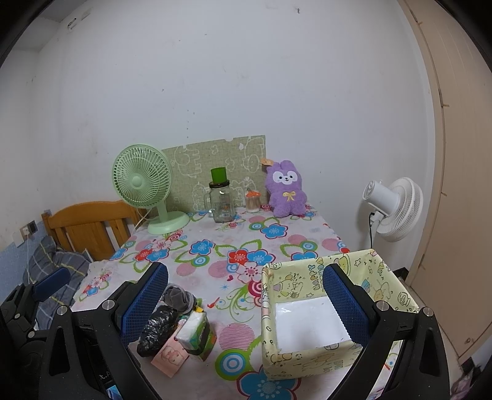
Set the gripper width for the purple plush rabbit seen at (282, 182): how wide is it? 12 cm
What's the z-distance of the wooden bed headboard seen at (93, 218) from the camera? 78 cm
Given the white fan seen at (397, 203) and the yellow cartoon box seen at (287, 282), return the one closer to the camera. the yellow cartoon box
